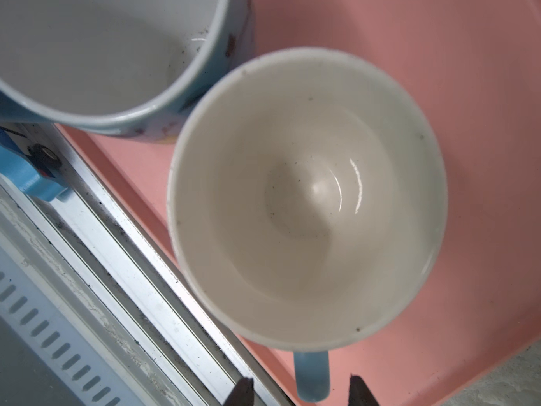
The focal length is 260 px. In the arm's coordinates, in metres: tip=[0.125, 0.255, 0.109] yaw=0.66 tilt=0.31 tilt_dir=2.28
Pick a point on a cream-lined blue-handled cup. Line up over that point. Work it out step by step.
Cream-lined blue-handled cup: pixel (309, 200)
Going straight down, the gripper lands at: (298, 378)
Gap right in the picture ≈ 0.006 m
Gap up in the picture ≈ 0.063 m
Picture right, in the arm's axes = (cos(yaw), sin(yaw)) = (cos(0.66), sin(0.66)) = (0.790, 0.613)
Picture up, in the arm's axes = (-sin(yaw), cos(yaw)) = (-0.613, 0.790)
Move = gap right × picture right + gap up × picture up = 0.006 × (0.790, 0.613) + 0.063 × (-0.613, 0.790) = (-0.034, 0.053) m
New position = tip + move = (0.125, 0.255) + (-0.034, 0.053) = (0.091, 0.308) m
Distance to move = √((-0.034)² + 0.053²) = 0.063 m
Lined up before the move (within 0.02 m)? 0.063 ≥ 0.02, so no
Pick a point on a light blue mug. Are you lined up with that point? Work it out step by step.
Light blue mug: pixel (8, 73)
Going straight down, the gripper lands at: (298, 378)
Gap right in the picture ≈ -0.084 m
Gap up in the picture ≈ 0.097 m
Picture right, in the arm's axes = (cos(yaw), sin(yaw)) = (cos(0.66), sin(0.66)) = (0.790, 0.613)
Picture up, in the arm's axes = (-sin(yaw), cos(yaw)) = (-0.613, 0.790)
Move = gap right × picture right + gap up × picture up = -0.084 × (0.790, 0.613) + 0.097 × (-0.613, 0.790) = (-0.126, 0.025) m
New position = tip + move = (0.125, 0.255) + (-0.126, 0.025) = (-0.001, 0.280) m
Distance to move = √((-0.126)² + 0.025²) = 0.128 m
Lined up (within 0.02 m)? 0.128 ≥ 0.02, so no
